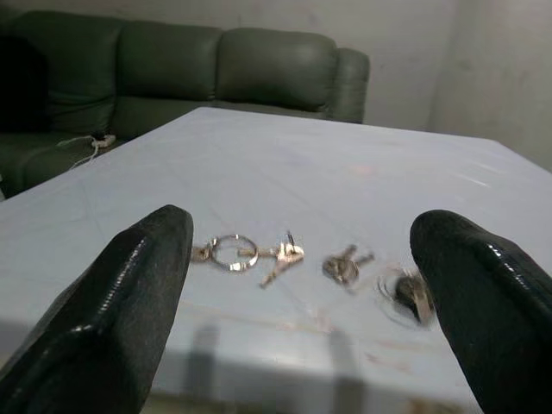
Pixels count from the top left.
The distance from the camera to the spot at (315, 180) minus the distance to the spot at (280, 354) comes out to 27.4 cm.
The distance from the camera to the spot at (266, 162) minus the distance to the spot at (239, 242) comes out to 22.3 cm.
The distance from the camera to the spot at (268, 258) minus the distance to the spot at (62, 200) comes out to -5.2 cm.
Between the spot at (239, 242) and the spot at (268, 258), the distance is 3.2 cm.
